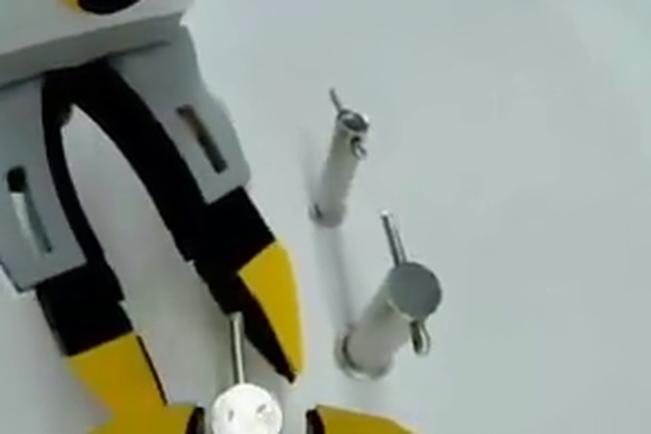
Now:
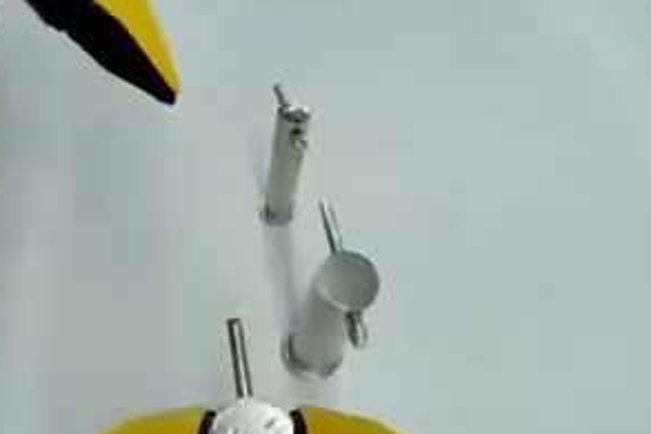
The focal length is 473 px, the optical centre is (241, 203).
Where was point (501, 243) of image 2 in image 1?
[538, 248]
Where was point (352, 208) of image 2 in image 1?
[399, 210]
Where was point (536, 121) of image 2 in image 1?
[570, 125]
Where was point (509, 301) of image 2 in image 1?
[545, 305]
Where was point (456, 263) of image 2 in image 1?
[497, 267]
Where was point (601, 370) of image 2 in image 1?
[626, 373]
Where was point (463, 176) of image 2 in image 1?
[503, 180]
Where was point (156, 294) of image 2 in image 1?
hidden
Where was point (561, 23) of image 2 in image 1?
[591, 24]
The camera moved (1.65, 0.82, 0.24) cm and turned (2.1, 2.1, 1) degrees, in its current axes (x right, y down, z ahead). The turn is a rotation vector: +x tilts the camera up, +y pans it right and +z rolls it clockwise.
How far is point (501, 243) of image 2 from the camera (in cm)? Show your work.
Same point in image 1: (538, 248)
Lens distortion: too large to triangulate
Depth ≈ 22.1 cm
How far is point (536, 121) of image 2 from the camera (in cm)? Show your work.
Same point in image 1: (570, 125)
Lens distortion: too large to triangulate
Depth ≈ 28.8 cm
